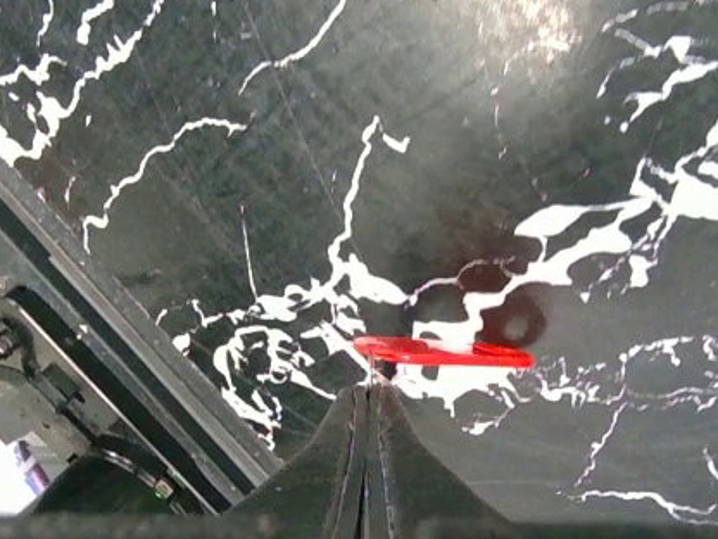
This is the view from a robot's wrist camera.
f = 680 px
<question>Could you estimate how far point x=352, y=446 is from the camera?</question>
<answer>Depth: 4.1 inches.</answer>
<question>Could you estimate how far point x=296, y=377 is from the camera?</question>
<answer>Depth: 8.8 inches.</answer>
<question>Could you estimate how far point x=180, y=489 is from the camera?</question>
<answer>Depth: 10.9 inches.</answer>
<question>Could you estimate how far point x=487, y=92 is from the camera?</question>
<answer>Depth: 5.8 inches.</answer>
<question>Could you estimate how far point x=365, y=479 is from the camera?</question>
<answer>Depth: 3.6 inches.</answer>
<question>Could you estimate how far point x=114, y=4 is from the camera?</question>
<answer>Depth: 7.0 inches.</answer>
<question>If I'm looking through this camera, how far away is point x=694, y=230?</question>
<answer>About 5.6 inches.</answer>
